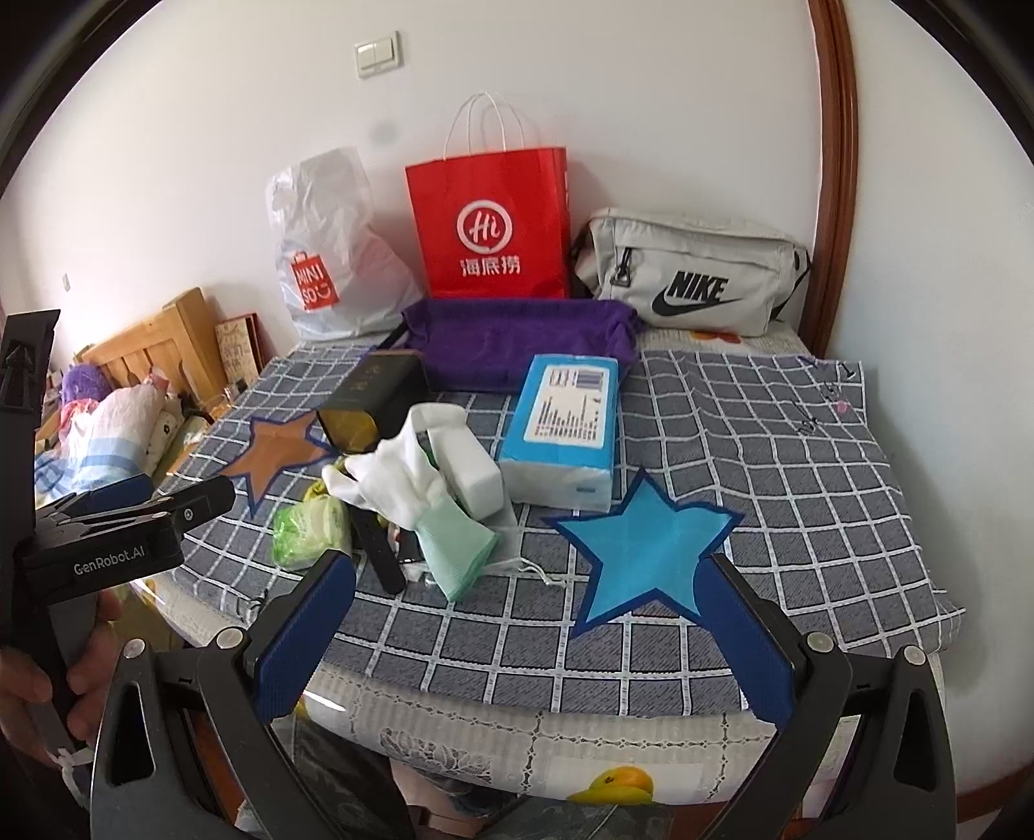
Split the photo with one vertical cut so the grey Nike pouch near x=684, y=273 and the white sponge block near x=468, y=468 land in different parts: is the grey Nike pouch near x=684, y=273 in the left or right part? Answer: right
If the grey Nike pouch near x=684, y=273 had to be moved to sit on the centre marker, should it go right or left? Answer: left
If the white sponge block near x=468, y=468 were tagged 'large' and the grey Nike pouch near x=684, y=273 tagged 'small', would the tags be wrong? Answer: yes
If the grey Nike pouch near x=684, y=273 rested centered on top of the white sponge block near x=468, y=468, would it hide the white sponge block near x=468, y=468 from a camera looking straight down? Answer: yes
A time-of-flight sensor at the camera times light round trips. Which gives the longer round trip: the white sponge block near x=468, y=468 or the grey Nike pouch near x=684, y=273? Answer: the grey Nike pouch
